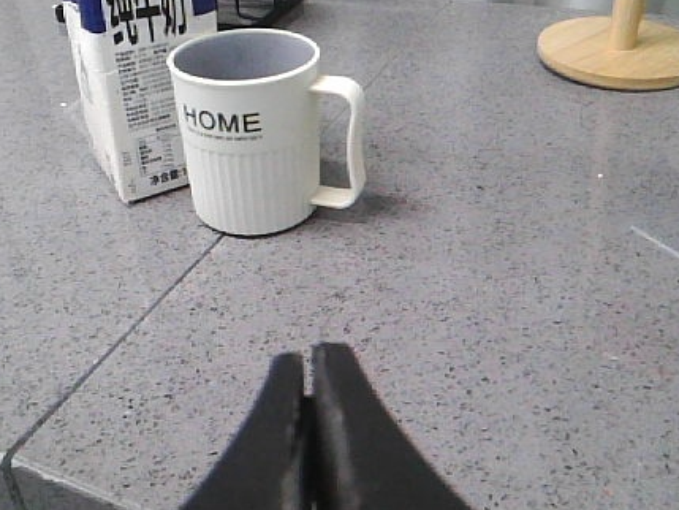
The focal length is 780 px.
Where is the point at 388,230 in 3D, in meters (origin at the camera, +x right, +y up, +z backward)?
(0.028, 0.014, -0.444)

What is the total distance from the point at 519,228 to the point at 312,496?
367 mm

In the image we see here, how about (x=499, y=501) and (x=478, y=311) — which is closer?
(x=499, y=501)

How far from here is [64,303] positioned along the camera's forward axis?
39.5 centimetres

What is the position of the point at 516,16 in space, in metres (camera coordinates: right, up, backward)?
(0.167, 0.225, -0.731)

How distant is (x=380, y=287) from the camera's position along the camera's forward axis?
40.2 cm

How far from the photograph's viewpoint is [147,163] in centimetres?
46.2

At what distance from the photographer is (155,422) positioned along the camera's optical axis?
331mm

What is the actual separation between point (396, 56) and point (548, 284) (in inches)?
12.70

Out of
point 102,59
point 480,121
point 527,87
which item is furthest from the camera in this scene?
point 527,87

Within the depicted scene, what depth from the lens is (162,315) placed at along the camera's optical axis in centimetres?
38.6

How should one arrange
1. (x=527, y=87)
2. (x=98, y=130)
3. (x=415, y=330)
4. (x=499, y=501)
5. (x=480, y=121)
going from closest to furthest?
1. (x=499, y=501)
2. (x=415, y=330)
3. (x=98, y=130)
4. (x=480, y=121)
5. (x=527, y=87)

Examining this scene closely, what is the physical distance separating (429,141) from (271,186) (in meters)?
0.15

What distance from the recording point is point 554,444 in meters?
0.32

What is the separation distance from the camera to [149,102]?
441 millimetres

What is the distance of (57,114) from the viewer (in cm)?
57.8

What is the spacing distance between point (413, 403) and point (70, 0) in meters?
0.28

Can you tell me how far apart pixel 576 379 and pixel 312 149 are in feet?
0.59

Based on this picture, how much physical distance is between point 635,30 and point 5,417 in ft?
1.73

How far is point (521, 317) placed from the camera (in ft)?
1.25

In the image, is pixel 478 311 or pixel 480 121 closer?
pixel 478 311

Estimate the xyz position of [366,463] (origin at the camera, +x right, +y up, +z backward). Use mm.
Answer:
(3, -21, -83)

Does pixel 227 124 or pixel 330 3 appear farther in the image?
pixel 330 3
